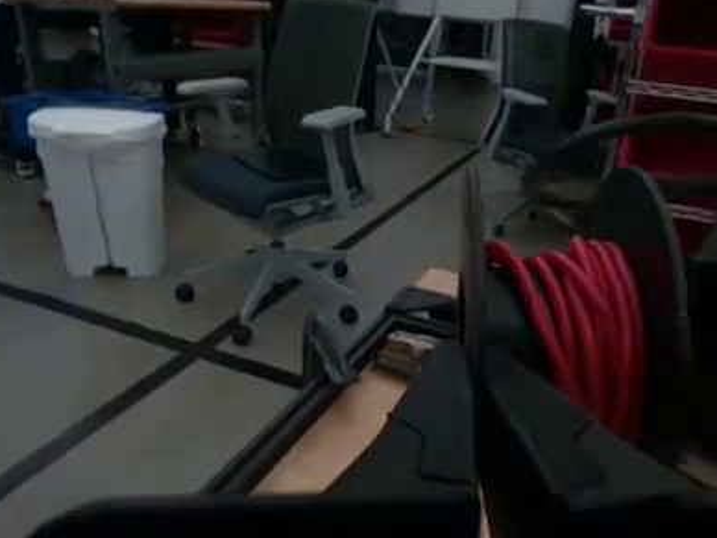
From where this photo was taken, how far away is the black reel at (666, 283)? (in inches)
4.6 in
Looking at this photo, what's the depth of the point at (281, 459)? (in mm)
470 mm
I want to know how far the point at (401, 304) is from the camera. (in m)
0.656 m
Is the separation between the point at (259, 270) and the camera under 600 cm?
Yes
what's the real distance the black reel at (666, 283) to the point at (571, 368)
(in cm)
2.7 cm
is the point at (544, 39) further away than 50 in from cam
Yes
